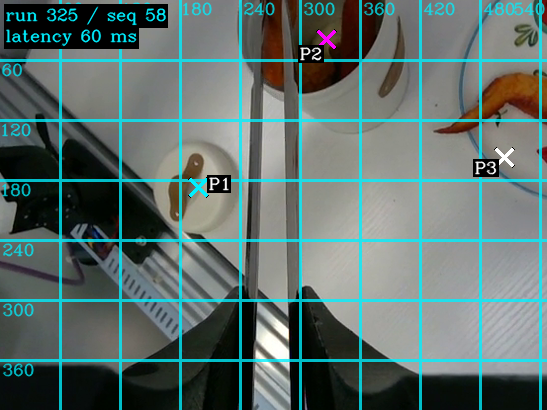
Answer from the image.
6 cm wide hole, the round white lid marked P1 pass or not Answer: no
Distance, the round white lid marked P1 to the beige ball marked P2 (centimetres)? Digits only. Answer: 20.5
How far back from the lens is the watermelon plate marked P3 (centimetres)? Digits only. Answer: 33.7
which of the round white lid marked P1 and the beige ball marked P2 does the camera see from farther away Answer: round white lid
